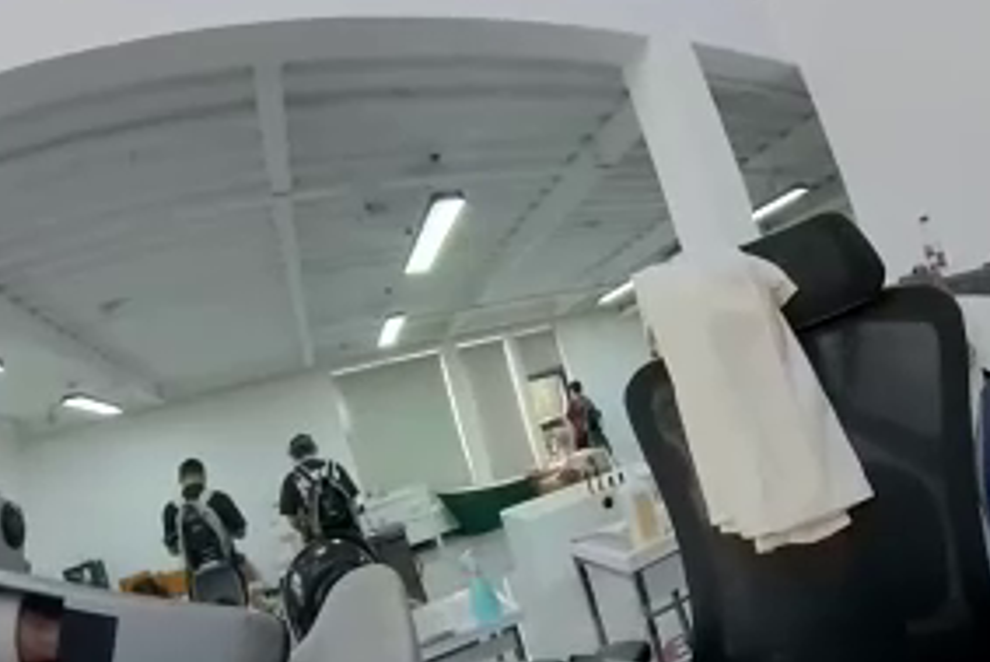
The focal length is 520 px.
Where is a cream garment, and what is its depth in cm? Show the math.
Position in the image: (781, 474)
Endpoints: (699, 265), (804, 540)
Apparent size = sqrt((804 - 699)^2 + (540 - 265)^2) = 294 px
Real size: about 41.9 cm
Depth = focal length * real size / apparent size = 520 * 41.9 / 294 = 74.1 cm
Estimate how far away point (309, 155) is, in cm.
238.1
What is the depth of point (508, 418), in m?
5.623
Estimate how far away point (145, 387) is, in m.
4.527
